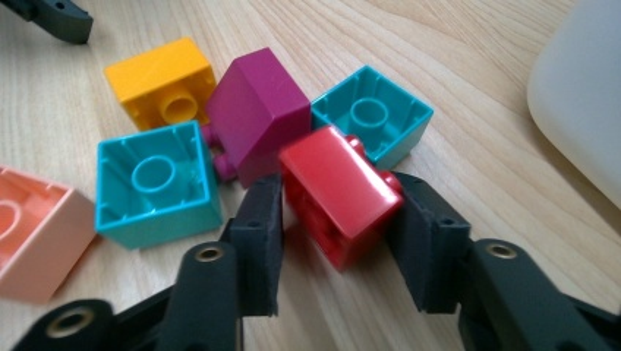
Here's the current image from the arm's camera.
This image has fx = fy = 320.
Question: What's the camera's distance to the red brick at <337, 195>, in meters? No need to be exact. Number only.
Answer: 0.08

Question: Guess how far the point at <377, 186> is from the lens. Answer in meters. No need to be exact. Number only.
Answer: 0.08

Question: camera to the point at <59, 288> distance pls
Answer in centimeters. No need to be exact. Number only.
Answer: 10

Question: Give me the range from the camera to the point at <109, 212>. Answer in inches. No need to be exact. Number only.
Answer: 4

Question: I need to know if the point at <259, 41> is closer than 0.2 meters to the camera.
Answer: yes

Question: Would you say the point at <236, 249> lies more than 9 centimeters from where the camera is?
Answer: no

